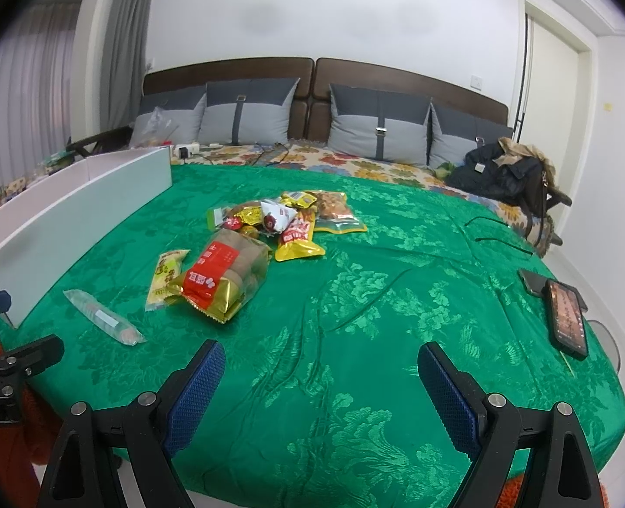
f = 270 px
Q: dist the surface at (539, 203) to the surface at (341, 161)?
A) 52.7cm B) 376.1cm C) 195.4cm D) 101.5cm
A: D)
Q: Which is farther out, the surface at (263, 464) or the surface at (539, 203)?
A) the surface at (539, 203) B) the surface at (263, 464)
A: A)
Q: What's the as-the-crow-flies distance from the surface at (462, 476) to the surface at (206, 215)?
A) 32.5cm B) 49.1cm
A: B)
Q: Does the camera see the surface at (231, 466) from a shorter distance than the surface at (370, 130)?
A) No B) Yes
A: B)
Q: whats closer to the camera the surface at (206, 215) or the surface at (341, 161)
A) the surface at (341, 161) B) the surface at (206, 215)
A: B)
